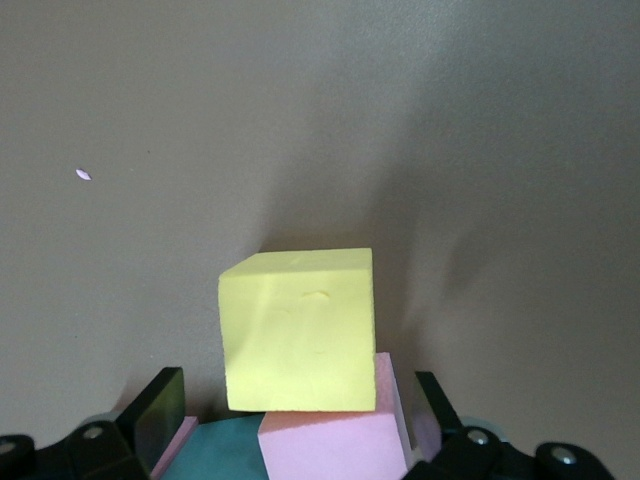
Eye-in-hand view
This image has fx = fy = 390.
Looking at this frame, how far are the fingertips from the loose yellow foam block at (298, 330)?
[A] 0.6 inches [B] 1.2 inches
[B] 1.2 inches
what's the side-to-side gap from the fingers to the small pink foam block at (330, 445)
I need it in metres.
right: 0.013 metres
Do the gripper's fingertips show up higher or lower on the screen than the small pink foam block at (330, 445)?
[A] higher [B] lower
[A] higher
